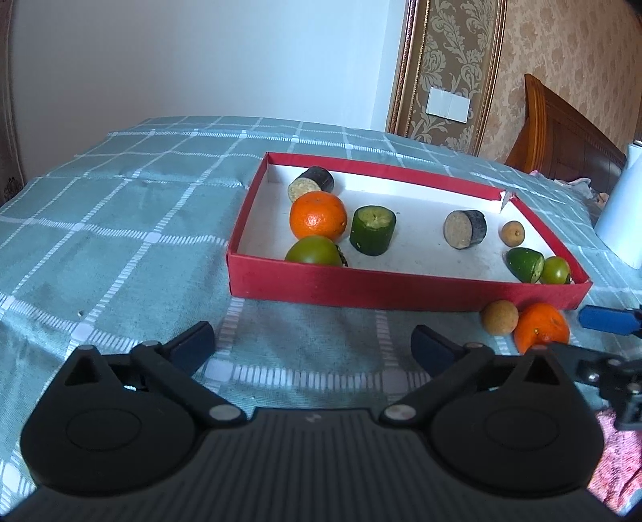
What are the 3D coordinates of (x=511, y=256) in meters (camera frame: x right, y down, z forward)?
(0.186, 0.003, 0.237)

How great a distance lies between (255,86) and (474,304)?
31.79 inches

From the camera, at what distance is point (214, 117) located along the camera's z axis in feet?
1.968

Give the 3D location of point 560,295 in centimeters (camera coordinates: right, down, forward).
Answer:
(20.7, 3.5, 18.5)

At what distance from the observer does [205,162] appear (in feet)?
1.183

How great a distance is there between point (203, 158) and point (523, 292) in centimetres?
39.2

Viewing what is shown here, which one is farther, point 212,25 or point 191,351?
point 212,25

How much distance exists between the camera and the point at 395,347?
163 mm

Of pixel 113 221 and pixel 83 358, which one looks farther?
pixel 113 221

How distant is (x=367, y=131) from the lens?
0.612 metres

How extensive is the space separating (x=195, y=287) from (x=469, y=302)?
182 millimetres

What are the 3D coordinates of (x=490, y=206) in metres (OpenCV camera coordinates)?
(0.235, -0.063, 0.342)

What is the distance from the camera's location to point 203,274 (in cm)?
19.3

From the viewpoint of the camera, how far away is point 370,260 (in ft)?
0.741

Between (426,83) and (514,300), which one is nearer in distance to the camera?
(514,300)

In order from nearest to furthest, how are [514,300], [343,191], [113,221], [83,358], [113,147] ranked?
1. [83,358]
2. [514,300]
3. [113,221]
4. [343,191]
5. [113,147]

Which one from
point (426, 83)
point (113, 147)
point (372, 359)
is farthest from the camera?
point (426, 83)

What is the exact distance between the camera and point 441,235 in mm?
276

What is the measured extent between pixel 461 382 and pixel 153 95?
92.7 cm

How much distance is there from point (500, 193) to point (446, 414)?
37.4cm

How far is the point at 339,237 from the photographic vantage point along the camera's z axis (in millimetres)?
224

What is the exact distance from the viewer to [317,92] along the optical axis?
79.5cm

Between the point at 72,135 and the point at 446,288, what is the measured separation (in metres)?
1.036
